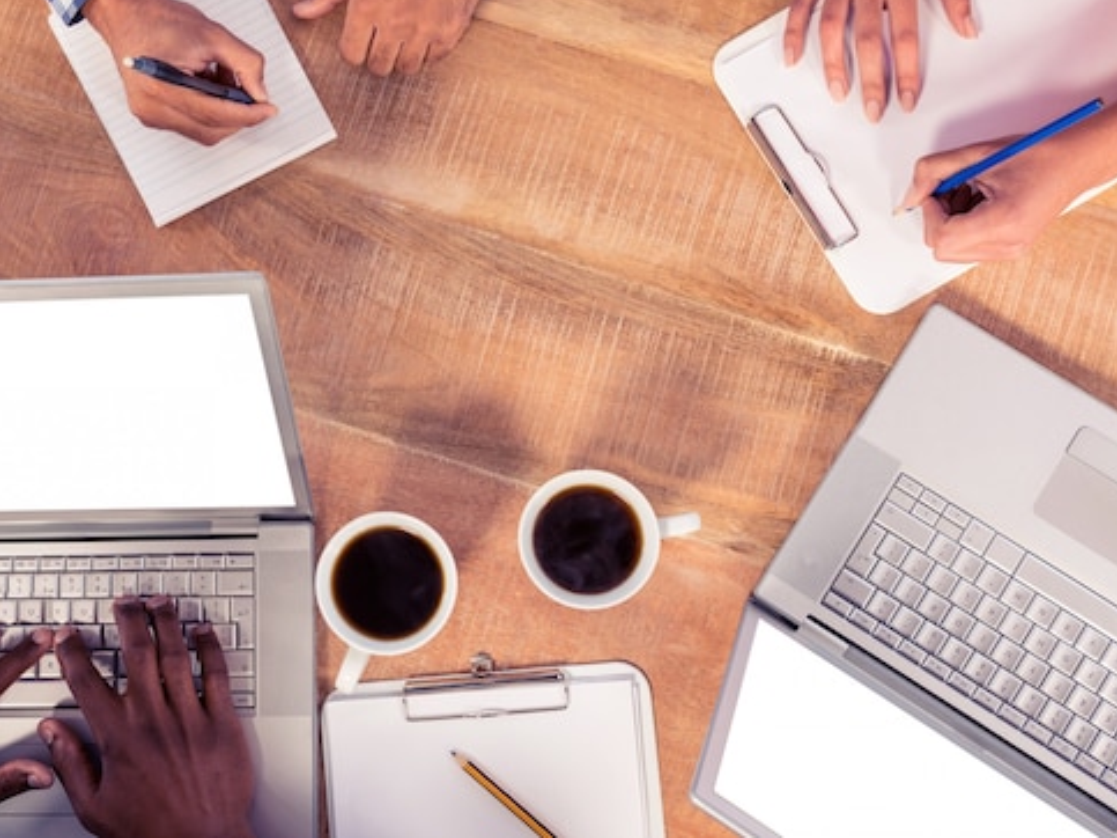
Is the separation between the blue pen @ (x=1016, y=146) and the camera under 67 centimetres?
no
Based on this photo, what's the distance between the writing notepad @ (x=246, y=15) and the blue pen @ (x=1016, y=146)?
555 millimetres
